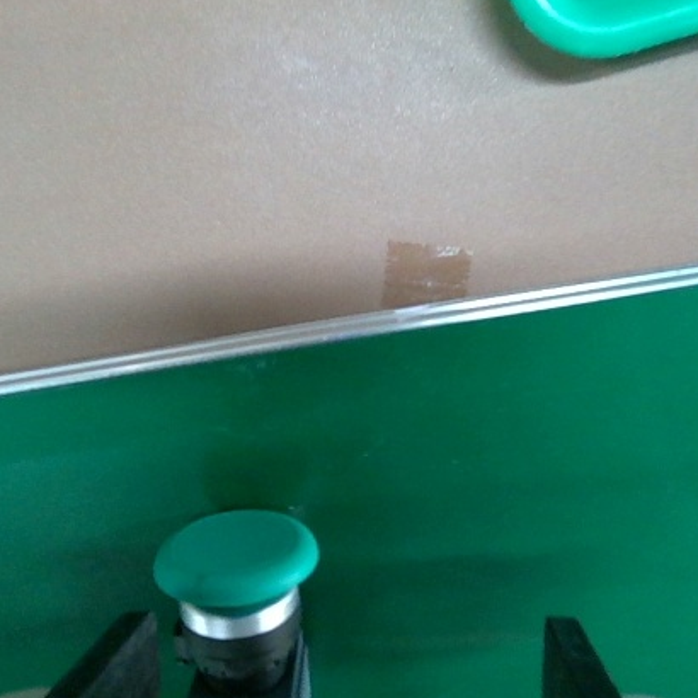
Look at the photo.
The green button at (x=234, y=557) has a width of 38 mm.
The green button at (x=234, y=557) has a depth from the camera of 156 mm.
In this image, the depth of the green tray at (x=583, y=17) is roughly 186 mm.
